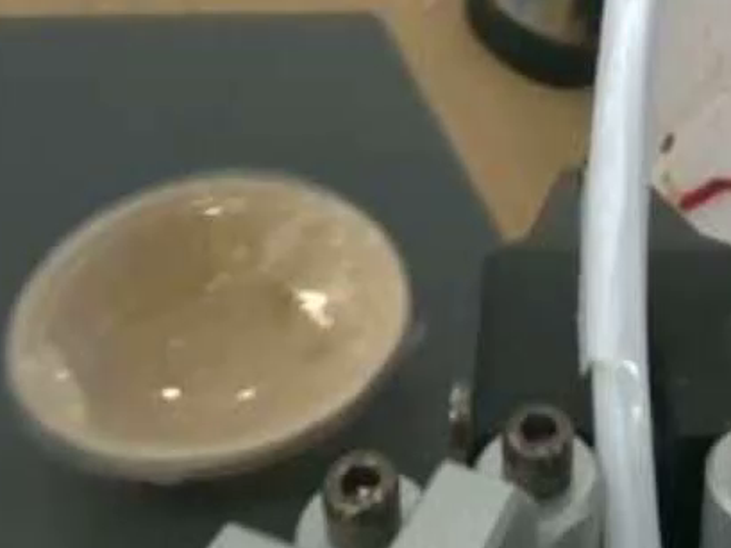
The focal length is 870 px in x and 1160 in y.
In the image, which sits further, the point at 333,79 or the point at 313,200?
the point at 333,79

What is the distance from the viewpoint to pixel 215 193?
0.55 meters

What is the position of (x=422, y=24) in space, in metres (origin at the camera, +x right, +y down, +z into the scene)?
(0.059, -0.187, 0.860)

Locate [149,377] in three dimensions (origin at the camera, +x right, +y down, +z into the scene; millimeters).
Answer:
(-118, 43, 522)

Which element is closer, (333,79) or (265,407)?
(265,407)

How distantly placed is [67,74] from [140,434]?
0.928ft

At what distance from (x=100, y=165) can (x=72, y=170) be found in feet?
0.06

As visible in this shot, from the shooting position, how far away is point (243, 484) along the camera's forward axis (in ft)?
1.70

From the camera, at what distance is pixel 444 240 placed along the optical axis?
0.68 metres

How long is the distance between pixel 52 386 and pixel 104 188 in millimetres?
187

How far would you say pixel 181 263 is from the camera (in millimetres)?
541

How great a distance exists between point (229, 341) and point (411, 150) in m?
0.25

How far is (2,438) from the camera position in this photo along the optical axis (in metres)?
0.51

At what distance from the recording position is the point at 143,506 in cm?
50.3

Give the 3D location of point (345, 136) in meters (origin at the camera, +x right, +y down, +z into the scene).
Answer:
(-0.013, -0.086, 0.727)

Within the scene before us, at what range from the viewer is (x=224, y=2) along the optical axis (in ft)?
2.60

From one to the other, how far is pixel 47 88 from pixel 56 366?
25.1 centimetres

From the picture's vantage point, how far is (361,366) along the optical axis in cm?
51.0

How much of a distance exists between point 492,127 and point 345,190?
0.566 ft

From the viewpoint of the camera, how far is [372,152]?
0.72 metres
